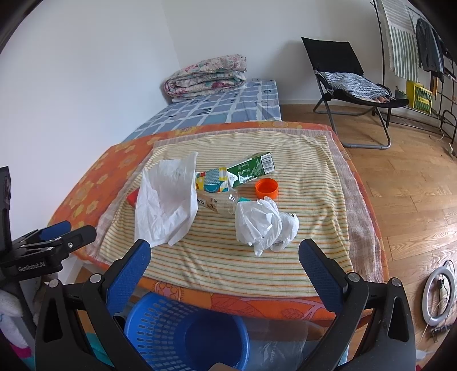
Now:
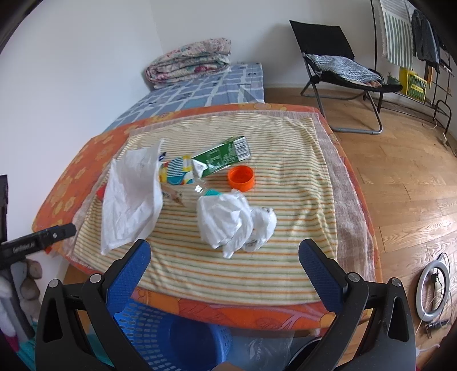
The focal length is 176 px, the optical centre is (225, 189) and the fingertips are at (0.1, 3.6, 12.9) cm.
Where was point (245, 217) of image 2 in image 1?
[276, 219]
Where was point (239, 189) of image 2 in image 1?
[269, 197]
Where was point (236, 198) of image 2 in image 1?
[269, 203]
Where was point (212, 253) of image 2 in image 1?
[243, 253]
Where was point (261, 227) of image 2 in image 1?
[287, 229]
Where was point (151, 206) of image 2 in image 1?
[187, 211]
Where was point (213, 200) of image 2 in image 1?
[250, 205]
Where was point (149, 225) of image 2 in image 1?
[184, 228]
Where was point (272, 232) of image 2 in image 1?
[296, 234]
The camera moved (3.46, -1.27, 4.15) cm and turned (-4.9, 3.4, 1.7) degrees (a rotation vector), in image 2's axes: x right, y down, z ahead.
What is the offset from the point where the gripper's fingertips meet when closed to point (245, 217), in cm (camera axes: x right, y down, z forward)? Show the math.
Match in image 1: (276, 219)
Lens distortion: too large to triangulate
Depth by eye ≈ 19.7 cm
Right of the camera = (x - centre x) × depth / focal length = (245 - 225) × 19.7 / 176 = 2.2 cm
Down from the camera = (y - centre y) × depth / focal length = (217 - 189) × 19.7 / 176 = 3.1 cm
From the fingertips = (right, down, depth) - fingertips = (2.2, 3.1, 19.7) - (0.1, 3.6, 12.9) = (2.1, -0.5, 6.8) cm
Is that point where the fingertips would close? no
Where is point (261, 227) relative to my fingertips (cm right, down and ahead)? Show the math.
Match in image 1: (287, 229)
Lens distortion: too large to triangulate
Depth by eye ≈ 22.4 cm
Right of the camera ≈ 4.8 cm
Down from the camera ≈ 5.0 cm
From the fingertips = (right, down, depth) - fingertips = (4.8, 5.0, 22.4) - (0.1, 3.6, 12.9) = (4.7, 1.4, 9.5) cm
Is that point where the fingertips would close? no
